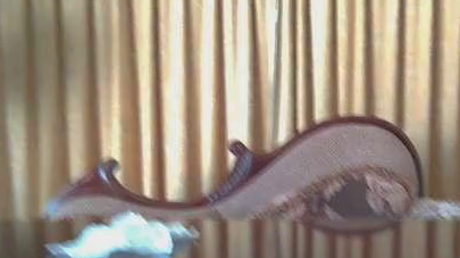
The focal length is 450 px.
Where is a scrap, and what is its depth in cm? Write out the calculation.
Position in the image: (113, 244)
Opposite edges: (47, 248), (192, 242)
Span in pixels = √((192 - 47)² + (248 - 242)²) = 145 px
Physical span ≈ 17.1 cm
Distance from the camera = focal length × physical span / span in pixels = 450 × 17.1 / 145 = 53.1 cm
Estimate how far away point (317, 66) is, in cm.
242.3
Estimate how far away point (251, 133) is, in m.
2.407
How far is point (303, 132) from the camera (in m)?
1.933
